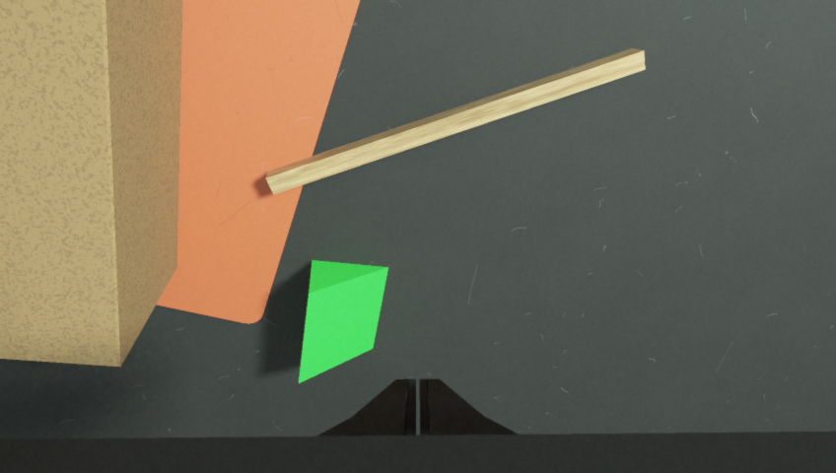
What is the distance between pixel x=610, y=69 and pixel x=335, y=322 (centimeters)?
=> 20.3
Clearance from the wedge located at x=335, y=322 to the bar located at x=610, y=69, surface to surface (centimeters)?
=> 5.0
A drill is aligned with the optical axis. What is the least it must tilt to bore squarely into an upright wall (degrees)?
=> 61
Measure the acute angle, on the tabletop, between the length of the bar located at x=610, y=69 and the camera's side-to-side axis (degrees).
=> 17
